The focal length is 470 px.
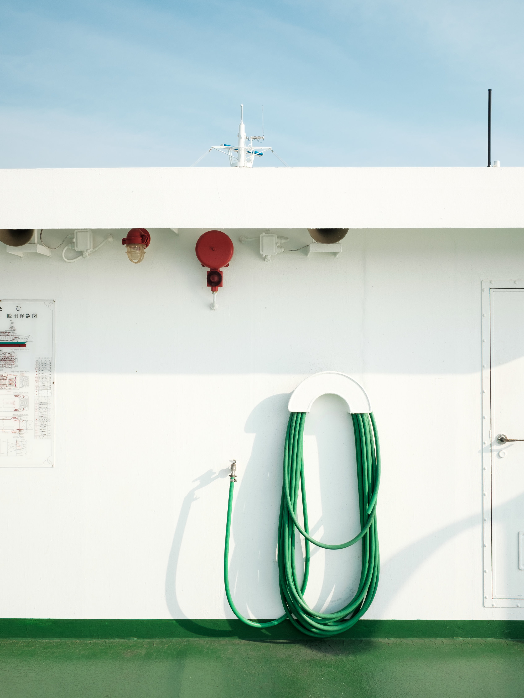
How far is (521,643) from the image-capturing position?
2.53 metres

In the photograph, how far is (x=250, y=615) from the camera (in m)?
2.54

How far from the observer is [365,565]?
8.01 feet

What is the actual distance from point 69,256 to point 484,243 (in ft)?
7.54

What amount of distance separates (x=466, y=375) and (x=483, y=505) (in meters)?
0.72

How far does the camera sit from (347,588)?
2.55 m

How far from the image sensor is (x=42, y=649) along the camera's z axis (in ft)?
8.17

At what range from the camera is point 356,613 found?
8.20 feet

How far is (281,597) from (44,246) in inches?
89.0

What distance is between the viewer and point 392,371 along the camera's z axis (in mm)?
2582

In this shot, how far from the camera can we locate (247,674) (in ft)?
7.50

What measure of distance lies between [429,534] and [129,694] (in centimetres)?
168

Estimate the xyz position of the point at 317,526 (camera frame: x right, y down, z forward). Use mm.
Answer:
(304, 971, 2561)

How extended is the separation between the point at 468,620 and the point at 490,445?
0.96 meters

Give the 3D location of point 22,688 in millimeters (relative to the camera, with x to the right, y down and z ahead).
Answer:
(-1131, 1606, 2217)

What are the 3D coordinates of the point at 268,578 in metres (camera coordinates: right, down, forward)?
(0.04, 1.25, 2.55)

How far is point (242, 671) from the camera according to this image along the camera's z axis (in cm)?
230

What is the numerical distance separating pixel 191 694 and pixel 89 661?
61cm
